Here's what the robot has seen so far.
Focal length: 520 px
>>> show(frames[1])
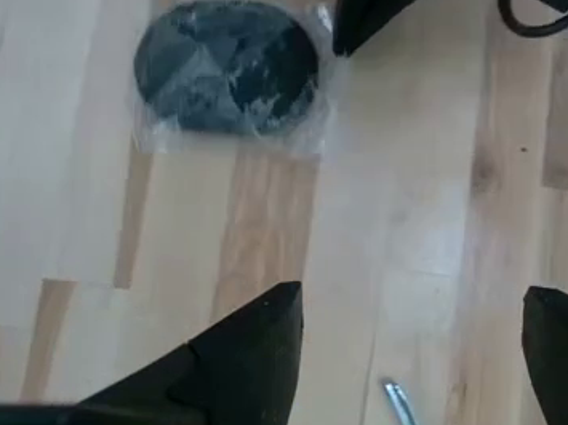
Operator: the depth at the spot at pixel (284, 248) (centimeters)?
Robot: 28.9 centimeters.
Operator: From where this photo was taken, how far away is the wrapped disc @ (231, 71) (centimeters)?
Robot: Around 28.3 centimeters.
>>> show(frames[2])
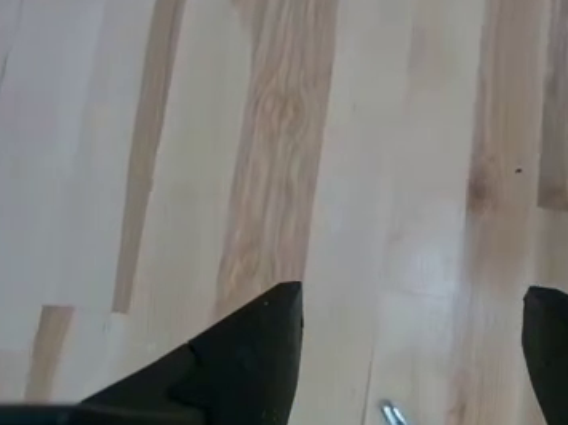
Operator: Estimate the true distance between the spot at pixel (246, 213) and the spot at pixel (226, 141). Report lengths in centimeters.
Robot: Just about 4.3 centimeters.
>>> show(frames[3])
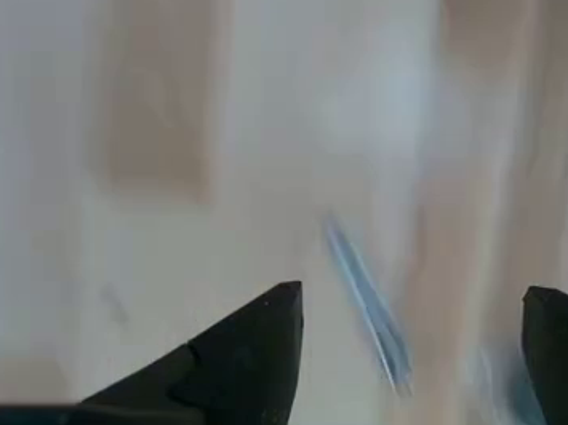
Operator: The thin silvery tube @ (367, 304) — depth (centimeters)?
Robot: 24.5 centimeters from the camera.
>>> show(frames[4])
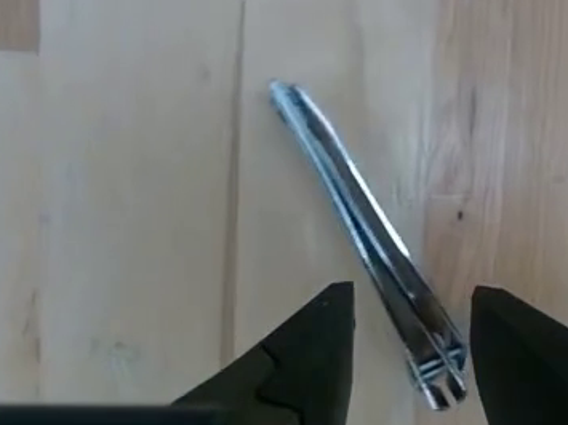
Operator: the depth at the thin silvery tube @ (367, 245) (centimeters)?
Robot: Its depth is about 11.8 centimeters.
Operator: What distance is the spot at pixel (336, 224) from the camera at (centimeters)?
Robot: Its depth is about 12.1 centimeters.
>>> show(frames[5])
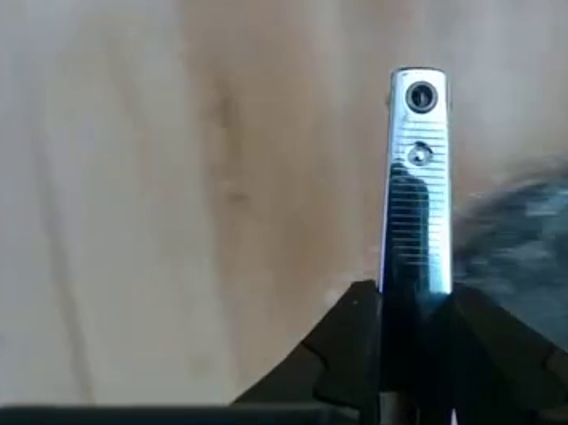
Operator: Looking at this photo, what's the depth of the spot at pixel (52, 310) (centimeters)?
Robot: Depth: 16.8 centimeters.
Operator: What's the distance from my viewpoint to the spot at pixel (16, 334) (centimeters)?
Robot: 17.0 centimeters, roughly.
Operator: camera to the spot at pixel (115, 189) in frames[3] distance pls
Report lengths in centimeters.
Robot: The depth is 23.7 centimeters.
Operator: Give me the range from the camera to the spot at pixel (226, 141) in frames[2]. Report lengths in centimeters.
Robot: It's about 30.2 centimeters away.
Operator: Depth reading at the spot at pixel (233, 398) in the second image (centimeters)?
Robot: The depth is 6.8 centimeters.
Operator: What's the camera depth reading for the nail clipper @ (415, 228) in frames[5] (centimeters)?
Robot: I'd say 9.8 centimeters.
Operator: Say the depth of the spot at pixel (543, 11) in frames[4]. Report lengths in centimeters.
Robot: Looks like 11.3 centimeters.
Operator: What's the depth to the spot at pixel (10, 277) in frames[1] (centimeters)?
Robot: Its depth is about 29.2 centimeters.
